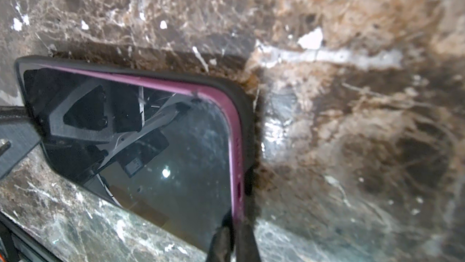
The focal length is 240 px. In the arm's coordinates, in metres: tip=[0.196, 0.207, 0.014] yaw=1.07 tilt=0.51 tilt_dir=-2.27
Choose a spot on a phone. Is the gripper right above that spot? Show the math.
Phone: pixel (149, 137)
Where the gripper would land: (245, 211)
Offset right in the picture ≈ -0.039 m
Offset up in the picture ≈ 0.030 m
Picture right, in the arm's axes = (cos(yaw), sin(yaw)) = (cos(1.07), sin(1.07)) = (0.480, 0.877)
Picture up, in the arm's axes = (-sin(yaw), cos(yaw)) = (-0.877, 0.480)
Move = offset right · picture right + offset up · picture up = -0.039 · (0.480, 0.877) + 0.030 · (-0.877, 0.480) = (-0.045, -0.020) m
New position = tip + move = (0.196, 0.207) + (-0.045, -0.020) = (0.151, 0.187) m
Distance to move = √((-0.045)² + (-0.020)²) = 0.049 m
Lined up (within 0.02 m)? 0.049 ≥ 0.02, so no
